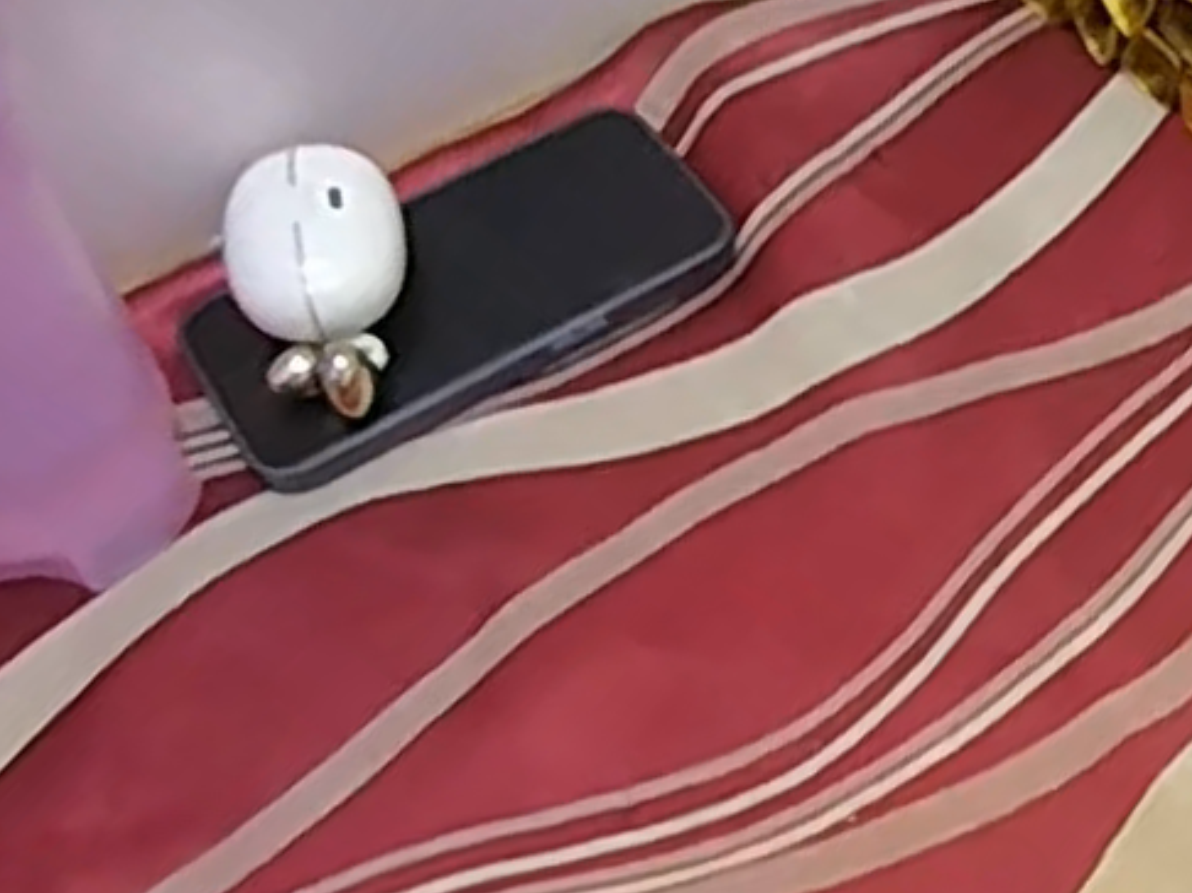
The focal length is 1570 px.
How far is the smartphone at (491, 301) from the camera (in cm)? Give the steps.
Edges: (219, 419), (703, 180)
Actual size across the view ≈ 15.1 cm
Apparent size = sqrt((703 - 219)^2 + (419 - 180)^2) = 540 px
Distance from the camera = focal length * actual size / apparent size = 1570 * 15.1 / 540 = 43.9 cm
